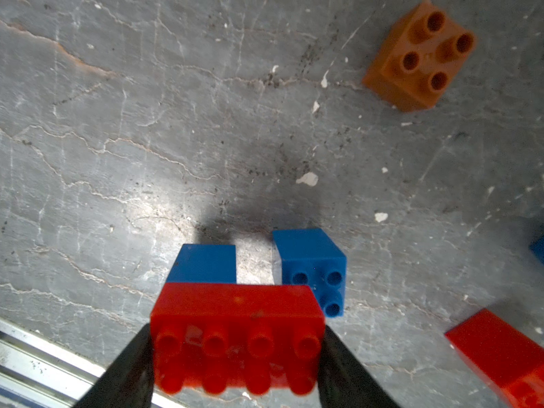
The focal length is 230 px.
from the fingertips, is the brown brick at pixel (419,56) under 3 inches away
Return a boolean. False
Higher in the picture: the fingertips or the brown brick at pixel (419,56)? The brown brick at pixel (419,56).
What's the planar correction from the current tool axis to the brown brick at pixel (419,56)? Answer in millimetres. Right 80 millimetres and up 97 millimetres.
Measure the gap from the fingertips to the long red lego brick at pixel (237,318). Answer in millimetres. Approx. 20 millimetres.
